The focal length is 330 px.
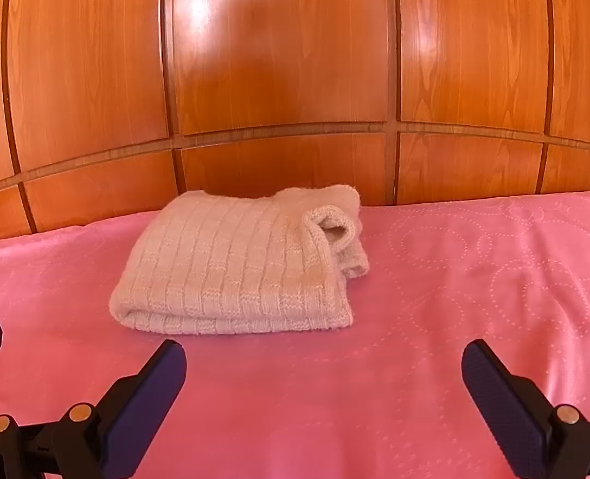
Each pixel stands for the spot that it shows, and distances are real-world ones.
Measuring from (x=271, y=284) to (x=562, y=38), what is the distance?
0.792m

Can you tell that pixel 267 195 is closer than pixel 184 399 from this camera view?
No

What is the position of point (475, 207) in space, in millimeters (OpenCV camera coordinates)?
(310, -58, 515)

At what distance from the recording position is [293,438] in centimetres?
18.8

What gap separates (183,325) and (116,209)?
40.3cm

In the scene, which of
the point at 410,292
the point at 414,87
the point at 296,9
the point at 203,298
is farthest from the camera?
the point at 414,87

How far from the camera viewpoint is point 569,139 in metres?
0.564

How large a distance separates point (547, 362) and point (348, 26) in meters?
0.539

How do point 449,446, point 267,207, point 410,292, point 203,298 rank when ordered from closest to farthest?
point 449,446 → point 203,298 → point 410,292 → point 267,207

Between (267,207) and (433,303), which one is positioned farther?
(267,207)

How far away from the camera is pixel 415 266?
36.9 centimetres

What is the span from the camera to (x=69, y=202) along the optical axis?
55.7 cm

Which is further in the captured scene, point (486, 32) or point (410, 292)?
point (486, 32)

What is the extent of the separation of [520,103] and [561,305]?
471 millimetres

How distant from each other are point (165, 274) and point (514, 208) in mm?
553

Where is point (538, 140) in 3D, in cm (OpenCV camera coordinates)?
(52.4, -22.4, 56.4)

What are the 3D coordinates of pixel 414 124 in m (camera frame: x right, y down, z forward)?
(0.211, -0.208, 0.548)

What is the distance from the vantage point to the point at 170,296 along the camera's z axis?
27.0 cm

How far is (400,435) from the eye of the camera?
0.180 metres

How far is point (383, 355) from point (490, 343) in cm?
10.0

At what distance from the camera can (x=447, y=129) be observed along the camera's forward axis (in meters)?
0.554

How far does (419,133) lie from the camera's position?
1.818ft

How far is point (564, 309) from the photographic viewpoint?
0.263 metres
